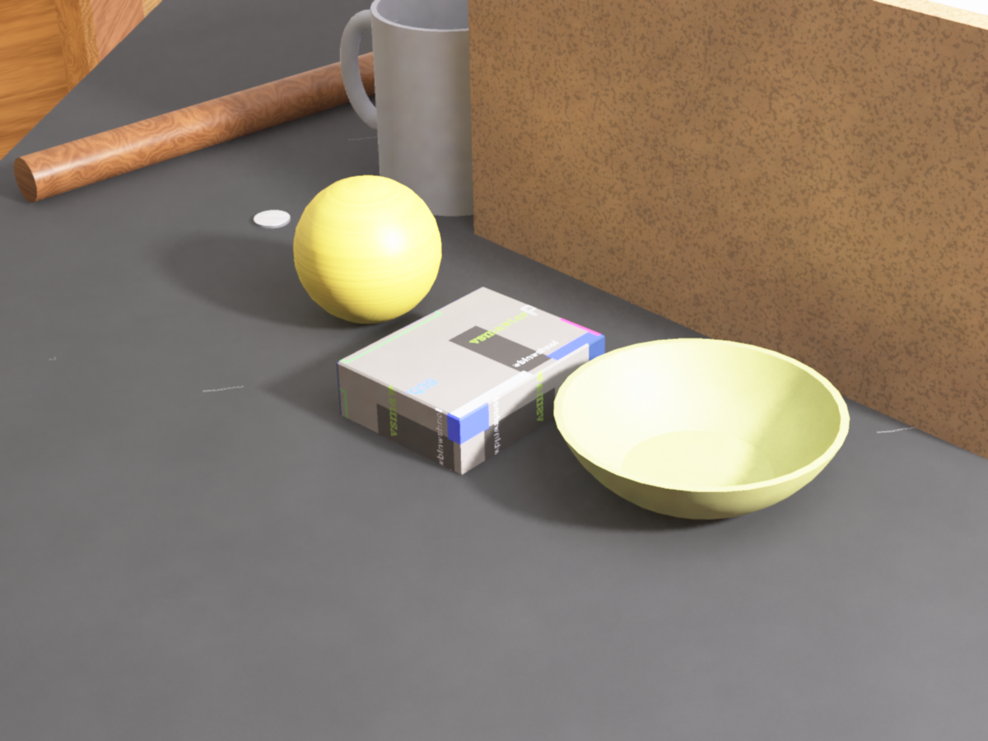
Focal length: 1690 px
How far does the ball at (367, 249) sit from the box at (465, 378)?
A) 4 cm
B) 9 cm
B
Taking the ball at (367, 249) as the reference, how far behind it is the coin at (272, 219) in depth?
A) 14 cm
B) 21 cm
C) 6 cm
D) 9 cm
A
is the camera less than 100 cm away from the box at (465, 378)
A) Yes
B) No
A
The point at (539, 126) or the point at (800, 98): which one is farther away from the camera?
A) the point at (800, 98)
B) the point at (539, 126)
B
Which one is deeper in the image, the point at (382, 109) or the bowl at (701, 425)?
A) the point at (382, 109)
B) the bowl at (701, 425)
A
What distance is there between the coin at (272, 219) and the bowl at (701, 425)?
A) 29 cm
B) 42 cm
A
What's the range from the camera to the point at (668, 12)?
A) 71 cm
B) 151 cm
A
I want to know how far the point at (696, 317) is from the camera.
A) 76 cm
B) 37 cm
A
